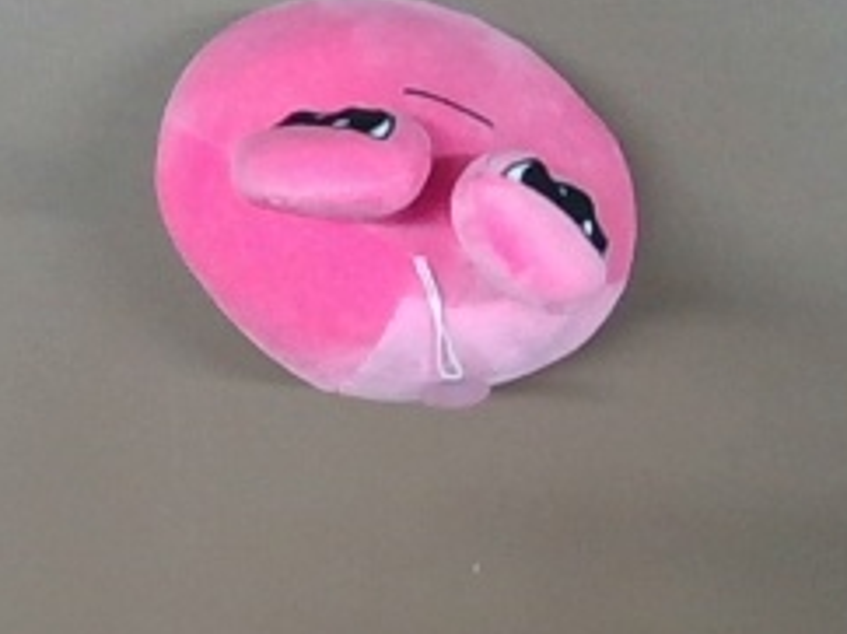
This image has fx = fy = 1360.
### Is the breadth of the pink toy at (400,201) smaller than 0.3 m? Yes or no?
Yes.

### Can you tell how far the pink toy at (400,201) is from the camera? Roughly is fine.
0.41 m.

